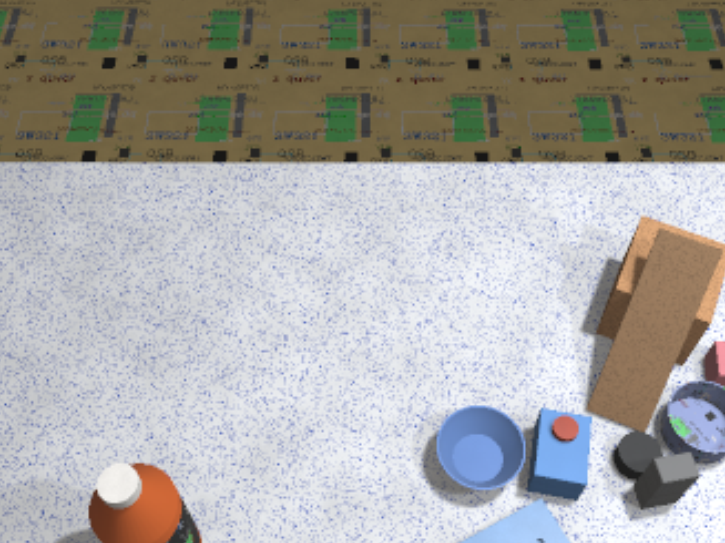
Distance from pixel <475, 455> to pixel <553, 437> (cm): 7.6
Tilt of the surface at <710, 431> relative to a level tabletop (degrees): 0
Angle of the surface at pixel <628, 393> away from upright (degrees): 43
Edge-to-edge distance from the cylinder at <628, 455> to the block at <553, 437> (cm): 3.0
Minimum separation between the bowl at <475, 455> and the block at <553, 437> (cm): 0.8
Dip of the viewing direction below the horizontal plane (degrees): 57
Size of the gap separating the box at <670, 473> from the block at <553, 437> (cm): 4.9
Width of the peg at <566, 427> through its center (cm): 2.3
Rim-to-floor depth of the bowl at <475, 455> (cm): 2.8
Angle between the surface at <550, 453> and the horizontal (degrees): 1
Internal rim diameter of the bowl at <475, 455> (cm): 7.7
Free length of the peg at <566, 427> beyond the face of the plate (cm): 0.8
